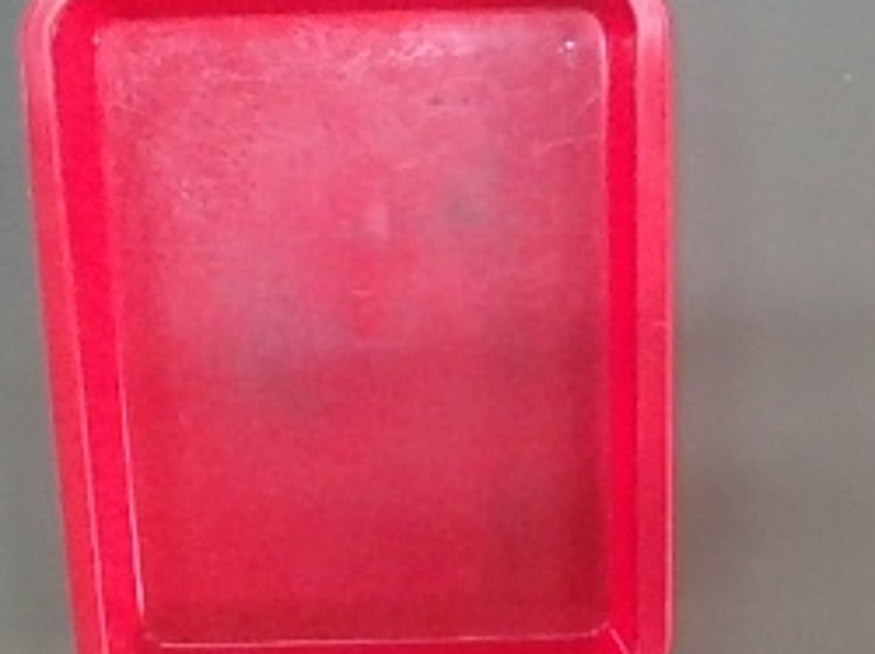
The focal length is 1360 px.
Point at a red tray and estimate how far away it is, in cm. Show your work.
Location: (358, 260)
Opposite edges: (50, 340), (670, 325)
Size in pixels = √((670 - 50)² + (340 - 325)²) = 620 px
Real size ≈ 26.3 cm
Distance from the camera = focal length × real size / size in pixels = 1360 × 26.3 / 620 = 57.7 cm
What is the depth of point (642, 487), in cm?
59.0
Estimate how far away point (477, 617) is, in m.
0.627
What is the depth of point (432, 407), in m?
0.607
